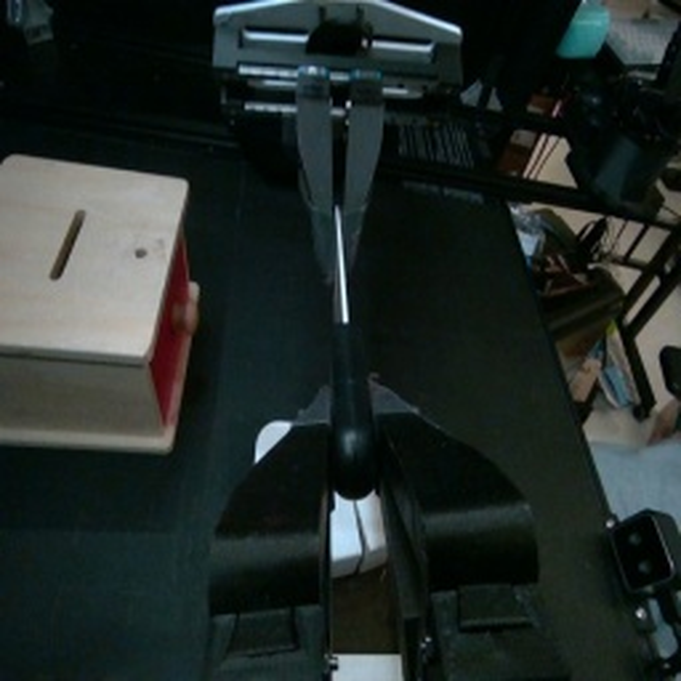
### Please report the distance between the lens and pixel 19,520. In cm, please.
Approx. 33.0 cm.

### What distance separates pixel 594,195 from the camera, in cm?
Approx. 66.8 cm.

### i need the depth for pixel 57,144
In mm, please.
Approx. 543 mm.

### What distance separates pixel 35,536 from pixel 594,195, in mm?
Approx. 791 mm.

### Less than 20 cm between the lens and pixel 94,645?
Nope.

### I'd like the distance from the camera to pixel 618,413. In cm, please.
Approx. 147.3 cm.

